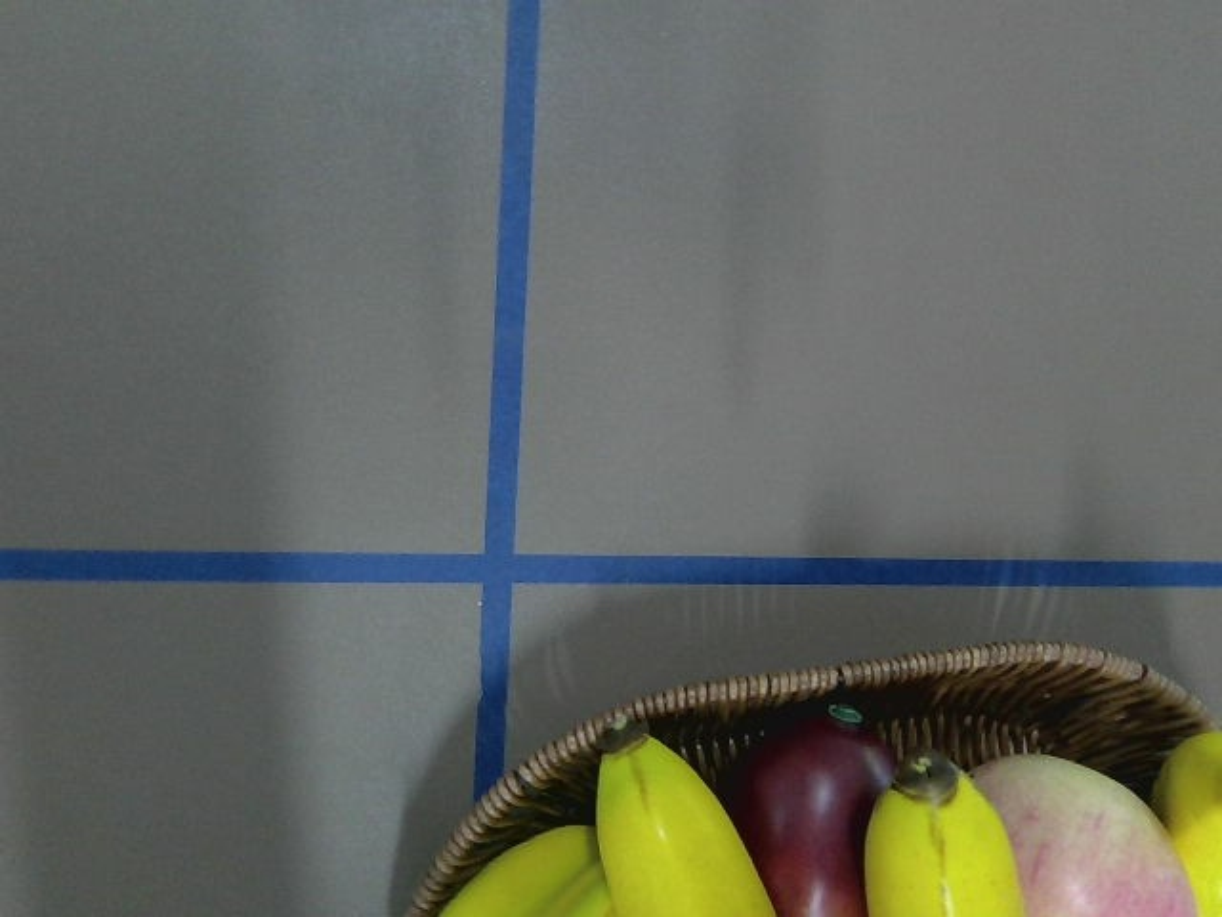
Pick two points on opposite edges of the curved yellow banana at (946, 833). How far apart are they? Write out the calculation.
True size ≈ 3.2 cm
Endpoints: (867, 833), (1005, 833)
Size in the image = 1005 - 867 = 138 px
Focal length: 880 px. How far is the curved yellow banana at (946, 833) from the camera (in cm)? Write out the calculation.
Depth = focal length · true size / size in the image = 880 · 3.2 / 138 = 20.4 cm
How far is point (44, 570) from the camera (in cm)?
27.8
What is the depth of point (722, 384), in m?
0.304
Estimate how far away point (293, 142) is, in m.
0.275
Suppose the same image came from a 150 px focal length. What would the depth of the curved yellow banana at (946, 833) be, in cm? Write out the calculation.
Depth = focal length · true size / size in the image = 150 · 3.2 / 138 = 3.5 cm
